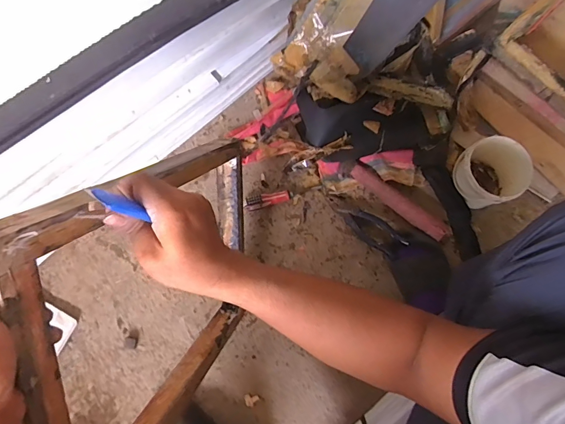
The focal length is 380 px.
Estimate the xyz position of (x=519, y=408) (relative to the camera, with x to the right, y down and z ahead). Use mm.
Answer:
(179, 148, 274)

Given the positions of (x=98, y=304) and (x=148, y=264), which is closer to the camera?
(x=148, y=264)

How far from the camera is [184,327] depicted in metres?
0.792

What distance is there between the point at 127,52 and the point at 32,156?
0.876 feet

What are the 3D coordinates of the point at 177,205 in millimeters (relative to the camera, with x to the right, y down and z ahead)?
(-91, -5, 340)

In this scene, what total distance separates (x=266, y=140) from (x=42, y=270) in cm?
55.1

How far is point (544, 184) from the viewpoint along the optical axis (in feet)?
2.462

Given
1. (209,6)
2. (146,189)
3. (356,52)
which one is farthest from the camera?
(356,52)

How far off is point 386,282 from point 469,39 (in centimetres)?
50.3

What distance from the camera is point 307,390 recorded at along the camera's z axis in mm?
745

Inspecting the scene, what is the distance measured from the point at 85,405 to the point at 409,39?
3.175ft

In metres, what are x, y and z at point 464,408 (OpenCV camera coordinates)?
(0.158, 0.170, 0.318)

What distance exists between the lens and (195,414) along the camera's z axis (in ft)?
2.380

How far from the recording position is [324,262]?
0.790 meters

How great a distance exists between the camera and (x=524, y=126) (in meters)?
0.787

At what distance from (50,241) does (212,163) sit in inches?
11.24

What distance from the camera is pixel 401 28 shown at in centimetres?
65.4

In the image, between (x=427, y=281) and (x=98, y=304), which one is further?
(x=98, y=304)

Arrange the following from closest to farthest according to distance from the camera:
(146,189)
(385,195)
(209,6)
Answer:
(146,189) → (209,6) → (385,195)

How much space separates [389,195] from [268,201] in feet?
0.833

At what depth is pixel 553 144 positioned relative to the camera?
75.9 cm

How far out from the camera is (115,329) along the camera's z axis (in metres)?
0.802

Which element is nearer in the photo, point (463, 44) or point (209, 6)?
point (209, 6)
